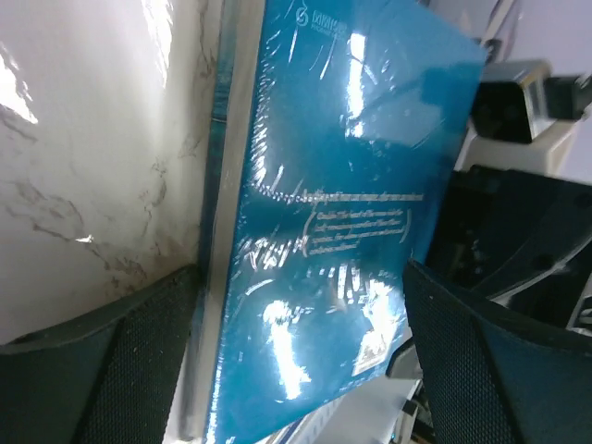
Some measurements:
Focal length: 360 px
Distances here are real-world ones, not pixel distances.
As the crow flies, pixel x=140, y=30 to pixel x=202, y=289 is 9.3 centimeters.
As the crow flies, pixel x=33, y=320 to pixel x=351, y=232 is 12.2 centimeters.
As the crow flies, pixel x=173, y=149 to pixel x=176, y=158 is 0.3 centimeters.
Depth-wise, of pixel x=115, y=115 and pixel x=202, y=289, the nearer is pixel x=115, y=115.
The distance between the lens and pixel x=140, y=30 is 10.3 centimeters.
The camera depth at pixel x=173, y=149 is 12.4 centimeters.
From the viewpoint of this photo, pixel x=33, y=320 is 10.3 centimeters away.
